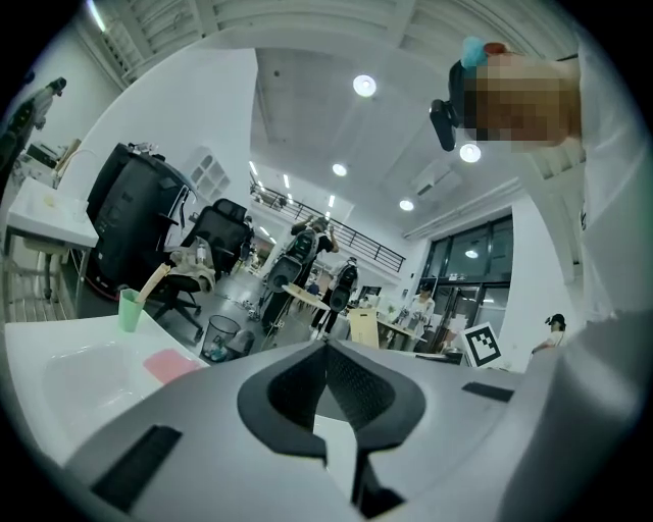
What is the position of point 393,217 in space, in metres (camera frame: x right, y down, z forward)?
(2.967, -1.986, 6.347)

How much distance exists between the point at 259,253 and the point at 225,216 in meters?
5.233

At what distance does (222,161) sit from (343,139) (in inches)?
153.50

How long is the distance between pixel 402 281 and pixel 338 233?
3.364 m

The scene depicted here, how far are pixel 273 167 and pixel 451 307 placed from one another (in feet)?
29.724

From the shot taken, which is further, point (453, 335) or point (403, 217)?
point (403, 217)

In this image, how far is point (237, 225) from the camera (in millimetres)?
1342

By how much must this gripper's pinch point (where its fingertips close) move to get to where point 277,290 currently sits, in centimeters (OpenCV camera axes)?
(-57.8, 26.8, 161.0)

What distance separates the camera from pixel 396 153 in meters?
3.981

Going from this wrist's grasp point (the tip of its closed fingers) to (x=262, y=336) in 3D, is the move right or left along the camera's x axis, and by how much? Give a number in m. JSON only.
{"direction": "left", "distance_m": 0.749}

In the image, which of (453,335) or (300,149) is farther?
(300,149)

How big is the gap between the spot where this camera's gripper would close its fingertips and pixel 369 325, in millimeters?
166

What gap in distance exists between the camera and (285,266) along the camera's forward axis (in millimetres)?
1818

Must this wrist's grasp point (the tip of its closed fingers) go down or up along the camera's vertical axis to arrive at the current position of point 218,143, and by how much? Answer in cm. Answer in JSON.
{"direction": "up", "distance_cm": 217.8}

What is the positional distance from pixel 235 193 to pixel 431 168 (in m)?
5.469

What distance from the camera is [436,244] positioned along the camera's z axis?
17.505 ft

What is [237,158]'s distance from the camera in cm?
271.6

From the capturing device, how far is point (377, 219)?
662.7 cm

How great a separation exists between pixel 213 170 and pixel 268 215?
397.6 cm

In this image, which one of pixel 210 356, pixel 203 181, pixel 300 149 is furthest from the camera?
pixel 300 149

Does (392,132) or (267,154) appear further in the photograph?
(267,154)

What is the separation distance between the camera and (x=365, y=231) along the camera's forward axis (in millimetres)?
6566

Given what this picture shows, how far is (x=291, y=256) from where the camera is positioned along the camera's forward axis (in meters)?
1.909

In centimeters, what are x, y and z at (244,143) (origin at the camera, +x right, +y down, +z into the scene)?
(-180.6, -263.7, 265.1)

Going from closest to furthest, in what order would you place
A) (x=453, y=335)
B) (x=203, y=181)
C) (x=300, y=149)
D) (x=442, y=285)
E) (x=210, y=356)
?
(x=210, y=356) → (x=203, y=181) → (x=453, y=335) → (x=442, y=285) → (x=300, y=149)

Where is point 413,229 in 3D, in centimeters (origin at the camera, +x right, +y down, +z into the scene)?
(373.4, -139.2, 598.1)

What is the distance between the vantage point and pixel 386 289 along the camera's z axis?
6486 mm
